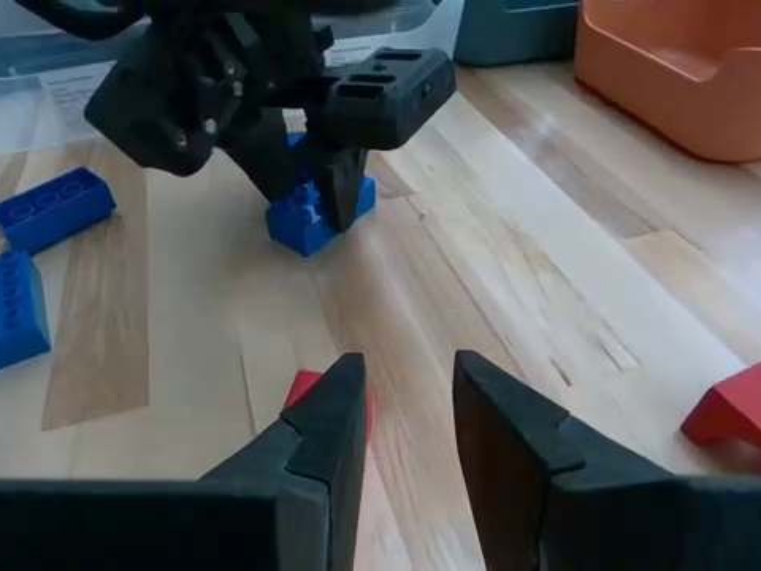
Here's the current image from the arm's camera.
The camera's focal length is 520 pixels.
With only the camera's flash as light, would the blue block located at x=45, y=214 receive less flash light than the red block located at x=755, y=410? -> yes
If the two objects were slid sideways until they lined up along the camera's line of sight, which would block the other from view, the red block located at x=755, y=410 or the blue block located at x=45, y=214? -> the red block
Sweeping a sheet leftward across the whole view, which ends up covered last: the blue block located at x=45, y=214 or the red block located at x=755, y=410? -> the blue block
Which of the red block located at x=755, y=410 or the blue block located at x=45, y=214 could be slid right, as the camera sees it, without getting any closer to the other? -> the red block
